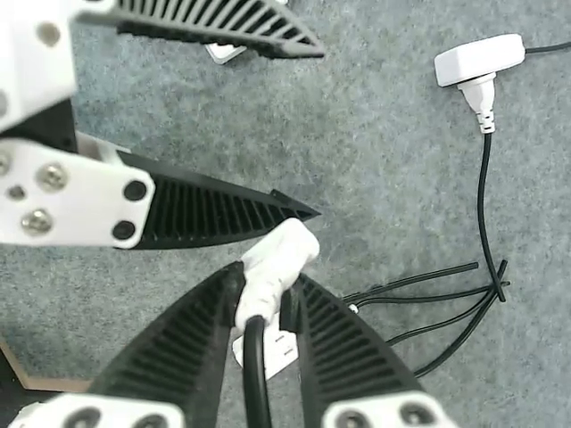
What depth does the camera see the loose white plug at pixel <275, 254> at? -> 0.114 meters.
What is the distance between the camera and point <323, 256>? -> 0.282 meters.
Less than 0.4 meters between the lens and point <262, 94>? (Y/N) -> Y.
If you measured straight from the loose white plug at pixel <275, 254> to point <262, 94> with a ruler, what would you get? -> 0.169 meters.
i need the depth for point <414, 198> -> 0.288 meters.
farther from camera: point <449, 256> or point <155, 30>? -> Point <449, 256>.
How much distance separates the camera from point <139, 108>? -> 0.245 meters.
Estimate the true distance between point <139, 108> and point <323, 256>. -> 0.152 meters.
